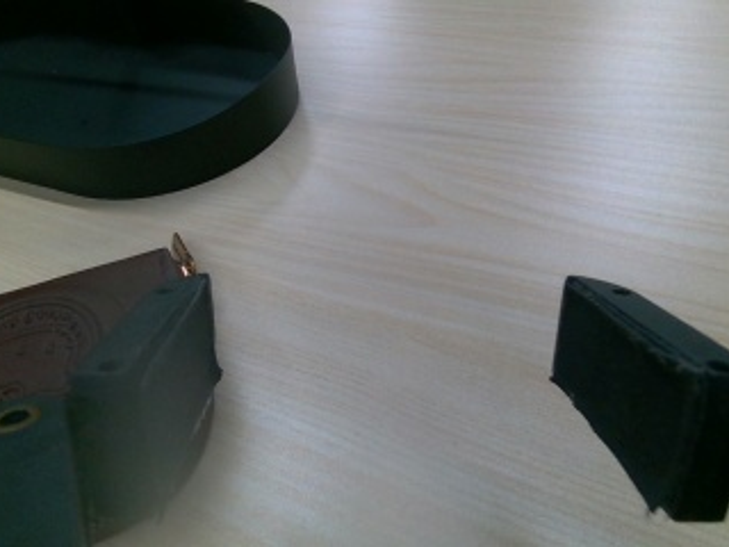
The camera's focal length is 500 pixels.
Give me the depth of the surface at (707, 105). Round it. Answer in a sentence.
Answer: From the lens, the surface at (707, 105) is about 0.25 m away.
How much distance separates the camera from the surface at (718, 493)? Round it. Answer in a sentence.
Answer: Measured from the camera, the surface at (718, 493) is 0.07 m away.
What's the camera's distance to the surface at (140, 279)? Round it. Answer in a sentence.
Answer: The z-distance from the camera to the surface at (140, 279) is 0.16 m.
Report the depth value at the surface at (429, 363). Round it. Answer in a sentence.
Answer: The surface at (429, 363) is at a depth of 0.16 m.
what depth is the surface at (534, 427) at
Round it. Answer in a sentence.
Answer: The estimated depth of the surface at (534, 427) from the camera is 0.15 m.
